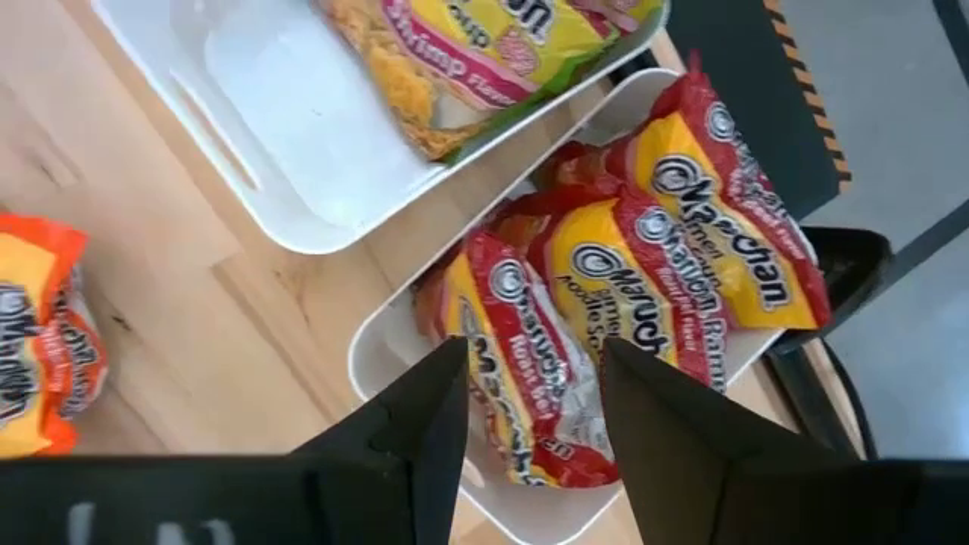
[request] A puck slides from the orange Maruchan packet near [41, 247] horizontally toward the left border of the image. Will it go over the image's central vertical line?
[reply] No.
[request] Counting items across the picture from one side, which side, right or left, should you count from for the orange Maruchan packet near [41, 247] to be counted before the red Maruchan packet near [482, 295]?
[reply] Left.
